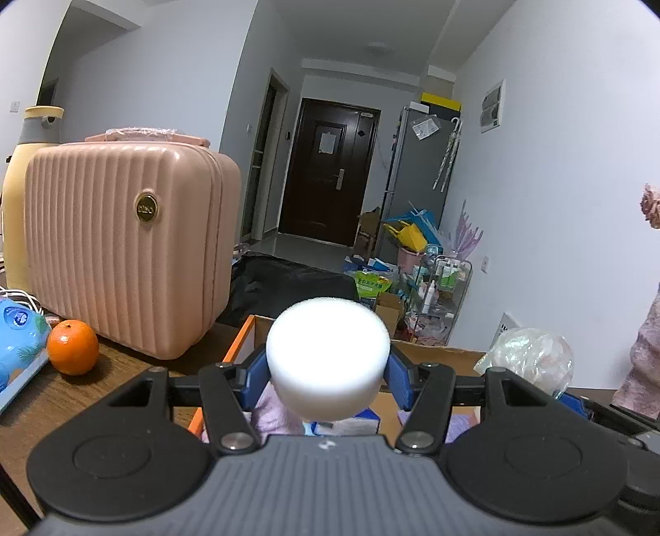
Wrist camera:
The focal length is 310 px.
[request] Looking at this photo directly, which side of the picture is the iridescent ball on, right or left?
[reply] Right
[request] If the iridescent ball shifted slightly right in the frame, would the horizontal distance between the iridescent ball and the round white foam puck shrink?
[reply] No
